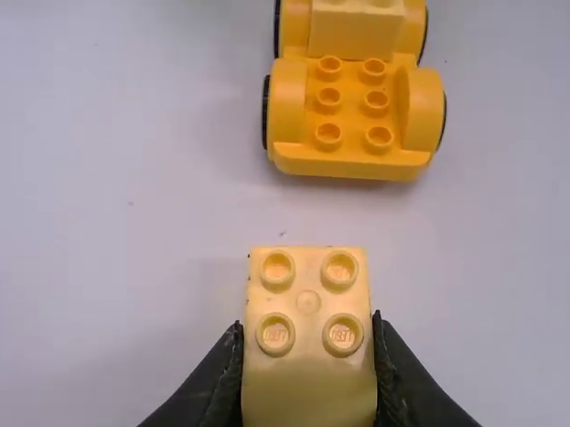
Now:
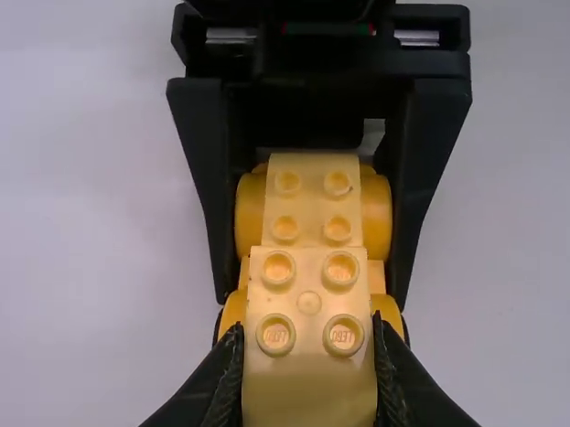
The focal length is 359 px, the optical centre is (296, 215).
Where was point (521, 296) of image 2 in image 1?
[549, 112]
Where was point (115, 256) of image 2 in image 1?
[163, 76]
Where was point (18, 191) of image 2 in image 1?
[57, 26]
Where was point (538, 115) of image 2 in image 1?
out of view
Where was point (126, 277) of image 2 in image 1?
[176, 92]
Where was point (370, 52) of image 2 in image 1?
out of view
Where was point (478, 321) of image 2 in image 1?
[511, 129]
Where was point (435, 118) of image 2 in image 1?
out of view
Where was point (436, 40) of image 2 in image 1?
out of view
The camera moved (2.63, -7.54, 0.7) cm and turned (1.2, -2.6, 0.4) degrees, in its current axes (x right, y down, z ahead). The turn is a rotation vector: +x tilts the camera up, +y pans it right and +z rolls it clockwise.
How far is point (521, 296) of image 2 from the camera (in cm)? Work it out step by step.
Match in image 1: (549, 112)
Lens distortion: small
Corrected for the turn = (549, 112) rotated by (-1.2, 2.6, -0.4) degrees = (572, 115)
Disparity in y = 115 − 296 = -181 px
Pixels from centre = 115 − 215 = -100 px
Depth = (focal length × move down − pixels from centre × move ahead) / disparity = (359 × (-7.54) − (-100) × 0.7) / (-181) = (-2706.86 − (-70)) / (-181) = -2636.86 / (-181) = 14.6 cm
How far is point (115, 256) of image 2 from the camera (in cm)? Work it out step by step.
Match in image 1: (163, 76)
Lens distortion: small
Corrected for the turn = (163, 76) rotated by (-1.2, 2.6, -0.4) degrees = (181, 88)
Disparity in y = 88 − 256 = -168 px
Pixels from centre = 88 − 215 = -127 px
Depth = (focal length × move down − pixels from centre × move ahead) / disparity = (359 × (-7.54) − (-127) × 0.7) / (-168) = (-2706.86 − (-88.9)) / (-168) = -2617.96 / (-168) = 15.6 cm
